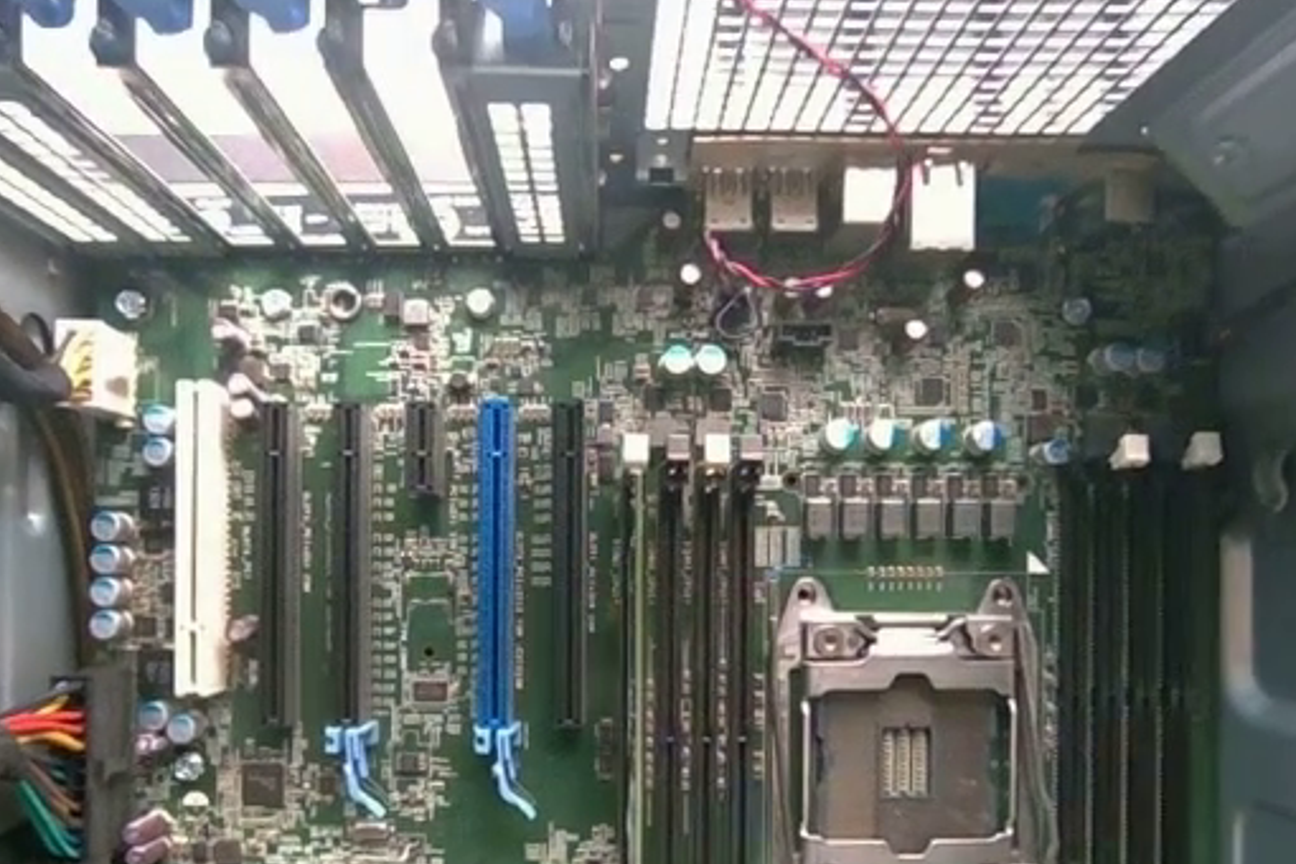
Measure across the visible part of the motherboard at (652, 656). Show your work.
Actual size: about 30.7 cm
Edges: (138, 656), (1210, 656)
Apparent size = 1210 - 138 = 1072 px
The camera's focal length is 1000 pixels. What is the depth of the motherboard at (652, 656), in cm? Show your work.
Depth = focal length * actual size / apparent size = 1000 * 30.7 / 1072 = 28.6 cm
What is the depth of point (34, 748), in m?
0.247
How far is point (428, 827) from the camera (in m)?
0.285
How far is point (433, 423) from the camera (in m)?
0.275
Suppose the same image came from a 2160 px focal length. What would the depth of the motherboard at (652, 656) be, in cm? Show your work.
Depth = focal length * actual size / apparent size = 2160 * 30.7 / 1072 = 61.9 cm
